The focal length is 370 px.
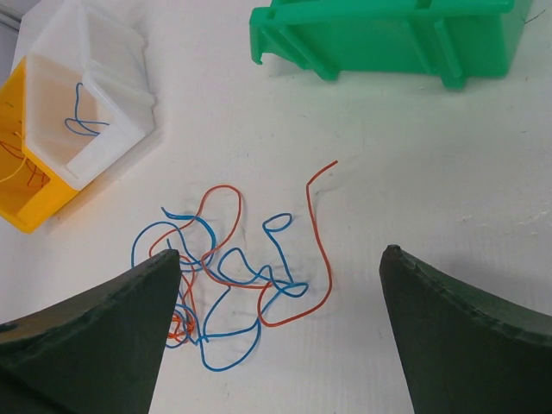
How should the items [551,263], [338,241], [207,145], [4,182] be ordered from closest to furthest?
[551,263] → [338,241] → [207,145] → [4,182]

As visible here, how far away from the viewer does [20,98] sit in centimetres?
48.9

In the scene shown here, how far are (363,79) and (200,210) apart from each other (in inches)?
6.88

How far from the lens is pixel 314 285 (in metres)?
0.26

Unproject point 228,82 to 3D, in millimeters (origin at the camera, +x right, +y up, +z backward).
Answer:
(-44, 116, -348)

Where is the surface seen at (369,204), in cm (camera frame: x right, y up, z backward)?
(6.1, 0.1, -24.3)

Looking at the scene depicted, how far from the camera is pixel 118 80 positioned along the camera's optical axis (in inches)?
14.52

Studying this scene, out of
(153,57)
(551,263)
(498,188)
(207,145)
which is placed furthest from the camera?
(153,57)

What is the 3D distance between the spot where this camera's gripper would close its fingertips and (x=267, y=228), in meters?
0.14

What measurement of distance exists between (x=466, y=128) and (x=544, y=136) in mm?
39

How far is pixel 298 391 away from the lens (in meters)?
0.25

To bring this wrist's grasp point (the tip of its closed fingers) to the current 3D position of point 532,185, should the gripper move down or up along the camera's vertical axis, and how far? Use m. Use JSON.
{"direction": "up", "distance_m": 0.030}

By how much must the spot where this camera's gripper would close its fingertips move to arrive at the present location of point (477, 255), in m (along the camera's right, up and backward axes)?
(0.109, -0.008, -0.051)

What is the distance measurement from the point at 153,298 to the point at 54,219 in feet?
1.49

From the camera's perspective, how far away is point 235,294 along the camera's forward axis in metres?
0.29

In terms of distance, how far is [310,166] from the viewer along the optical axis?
276 mm

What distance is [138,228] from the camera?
0.38m

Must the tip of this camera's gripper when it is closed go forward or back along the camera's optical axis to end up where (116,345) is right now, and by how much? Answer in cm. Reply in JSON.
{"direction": "back", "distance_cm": 5.8}

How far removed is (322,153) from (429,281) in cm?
18.1

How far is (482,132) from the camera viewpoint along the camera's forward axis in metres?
0.21

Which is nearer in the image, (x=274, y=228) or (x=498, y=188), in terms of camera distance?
(x=498, y=188)

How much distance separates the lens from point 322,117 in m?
0.28

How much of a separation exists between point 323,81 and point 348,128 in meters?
0.05

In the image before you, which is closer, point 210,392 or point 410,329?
point 410,329

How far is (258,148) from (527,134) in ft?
0.62

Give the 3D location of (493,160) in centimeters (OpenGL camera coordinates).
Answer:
(12.2, 2.6, -20.5)
